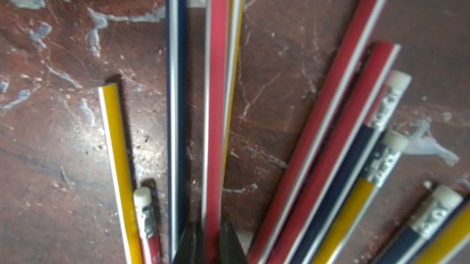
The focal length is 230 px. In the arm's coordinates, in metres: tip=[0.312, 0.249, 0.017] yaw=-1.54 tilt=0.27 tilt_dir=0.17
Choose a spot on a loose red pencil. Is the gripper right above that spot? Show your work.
Loose red pencil: pixel (154, 255)
Where the gripper would land: (209, 233)
Offset right in the picture ~ -0.024 m
Offset up in the picture ~ -0.012 m
Picture right, in the arm's axes = (cos(yaw), sin(yaw)) = (cos(-1.54), sin(-1.54)) = (0.031, -1.000)
Picture up, in the arm's axes = (-sin(yaw), cos(yaw)) = (1.000, 0.031)
Move = offset right * picture right + offset up * picture up = -0.024 * (0.031, -1.000) + (-0.012) * (1.000, 0.031) = (-0.013, 0.024) m
Goal = tip + move = (0.312, 0.249) + (-0.013, 0.024) = (0.299, 0.273) m
Length of the move = sqrt((-0.013)**2 + 0.024**2) = 0.027 m
Lined up (within 0.02 m)? 0.027 >= 0.02, so no
